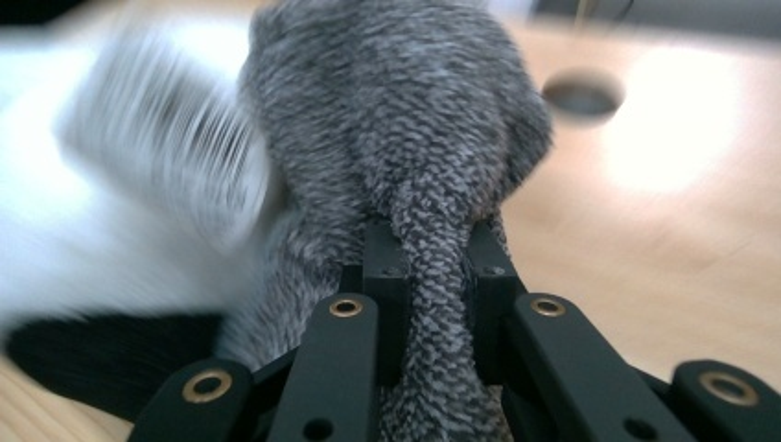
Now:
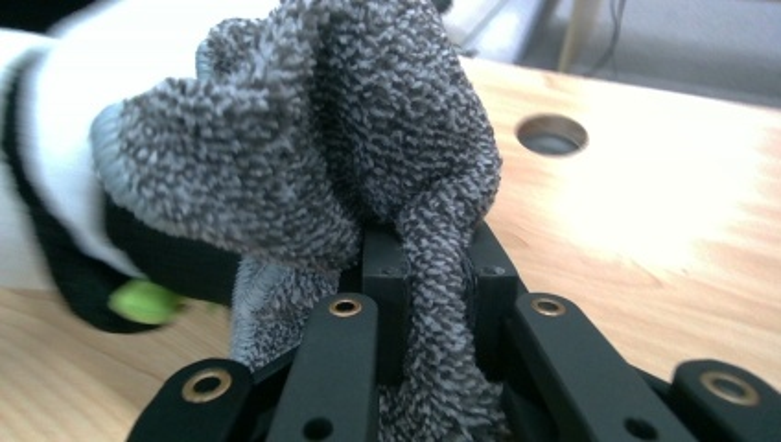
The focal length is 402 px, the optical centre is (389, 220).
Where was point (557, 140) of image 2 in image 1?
[590, 98]
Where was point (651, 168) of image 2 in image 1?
[698, 127]
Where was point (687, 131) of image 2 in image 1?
[740, 83]
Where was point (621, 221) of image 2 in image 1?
[666, 188]
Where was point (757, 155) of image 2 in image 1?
out of view
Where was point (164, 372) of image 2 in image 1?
hidden
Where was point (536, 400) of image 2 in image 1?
on the gripper
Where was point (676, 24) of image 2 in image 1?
out of view
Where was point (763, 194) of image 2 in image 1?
out of view
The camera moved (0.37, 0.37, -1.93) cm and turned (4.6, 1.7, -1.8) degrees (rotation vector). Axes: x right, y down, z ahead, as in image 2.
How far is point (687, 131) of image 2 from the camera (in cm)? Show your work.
Same point in image 1: (740, 83)
Lens distortion: small
Corrected for the turn = (740, 83) rotated by (-4.6, -1.7, 1.8) degrees = (716, 131)
Disparity in x = 716 - 687 = 29 px
Pixels from centre = 716 - 389 = 327 px
Depth = (focal length * move right - pixels from centre * move ahead) / disparity = (402 * 0.37 - 327 * (-1.93)) / 29 = (148.74 - (-631.11)) / 29 = 779.85 / 29 = 26.9 cm
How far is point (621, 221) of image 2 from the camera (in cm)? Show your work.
Same point in image 1: (666, 188)
Lens distortion: small
Corrected for the turn = (666, 188) rotated by (-4.6, -1.7, 1.8) degrees = (649, 229)
Disparity in x = 649 - 621 = 28 px
Pixels from centre = 649 - 389 = 260 px
Depth = (focal length * move right - pixels from centre * move ahead) / disparity = (402 * 0.37 - 260 * (-1.93)) / 28 = (148.74 - (-501.8)) / 28 = 650.54 / 28 = 23.2 cm
